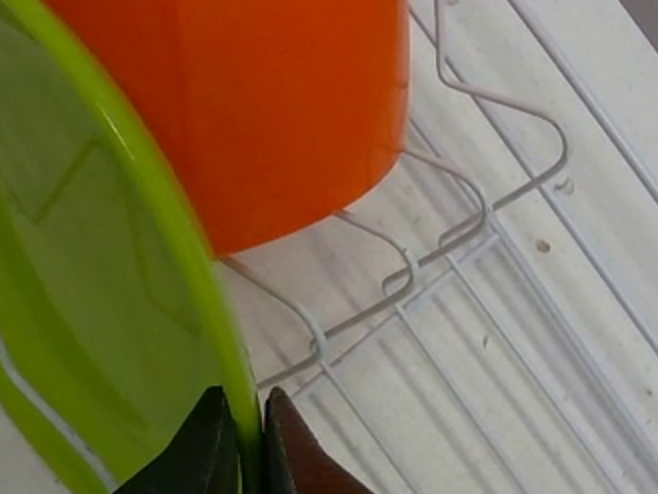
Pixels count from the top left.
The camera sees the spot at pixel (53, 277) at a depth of 19.6 centimeters.
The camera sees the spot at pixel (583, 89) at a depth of 33.9 centimeters.
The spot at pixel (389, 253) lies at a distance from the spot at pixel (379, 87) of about 10.4 centimeters.
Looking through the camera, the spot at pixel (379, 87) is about 20.2 centimeters away.
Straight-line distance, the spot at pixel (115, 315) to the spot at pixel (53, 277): 2.6 centimeters.
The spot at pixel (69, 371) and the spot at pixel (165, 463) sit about 11.4 centimeters from each other.
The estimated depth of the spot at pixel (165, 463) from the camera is 10.4 centimeters.
